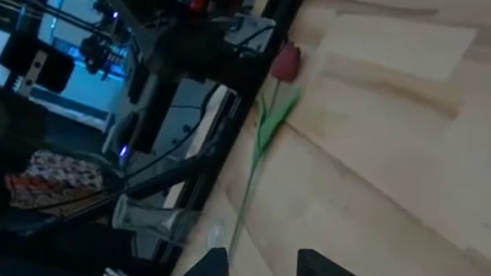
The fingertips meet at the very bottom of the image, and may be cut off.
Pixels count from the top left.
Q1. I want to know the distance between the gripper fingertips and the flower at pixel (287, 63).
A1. approximately 43.5 centimetres

